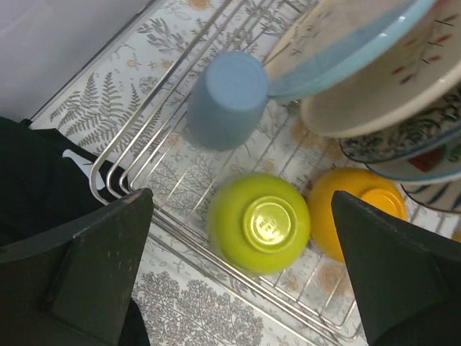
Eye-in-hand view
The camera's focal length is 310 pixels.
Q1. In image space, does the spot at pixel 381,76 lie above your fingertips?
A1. yes

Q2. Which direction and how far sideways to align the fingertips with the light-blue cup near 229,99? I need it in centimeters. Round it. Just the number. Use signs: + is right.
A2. -1

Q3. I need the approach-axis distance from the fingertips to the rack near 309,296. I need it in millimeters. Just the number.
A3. 25

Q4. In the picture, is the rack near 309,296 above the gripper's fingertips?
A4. no

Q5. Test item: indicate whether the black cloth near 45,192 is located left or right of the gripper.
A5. left

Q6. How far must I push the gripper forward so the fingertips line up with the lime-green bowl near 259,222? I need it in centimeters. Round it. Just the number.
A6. 5

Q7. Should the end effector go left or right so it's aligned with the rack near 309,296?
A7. right

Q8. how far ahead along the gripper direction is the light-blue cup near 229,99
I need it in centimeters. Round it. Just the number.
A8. 11

